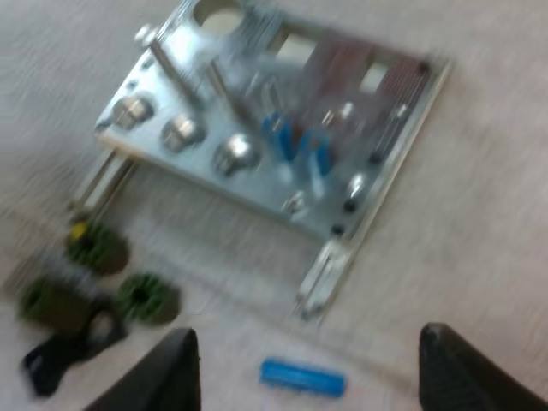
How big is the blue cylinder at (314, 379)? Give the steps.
Actual size ~ 6.5 cm
Edges: (261, 369), (345, 386)
Size in pixels = sqrt((345 - 261)**2 + (386 - 369)**2) = 86 px
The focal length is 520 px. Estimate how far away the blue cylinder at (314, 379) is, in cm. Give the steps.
Depth = focal length * actual size / size in pixels = 520 * 6.5 / 86 = 39.3 cm
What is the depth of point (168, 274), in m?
0.46
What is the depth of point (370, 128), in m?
0.42
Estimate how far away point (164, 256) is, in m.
0.47
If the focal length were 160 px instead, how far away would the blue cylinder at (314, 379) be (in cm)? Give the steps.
Depth = focal length * actual size / size in pixels = 160 * 6.5 / 86 = 12.1 cm
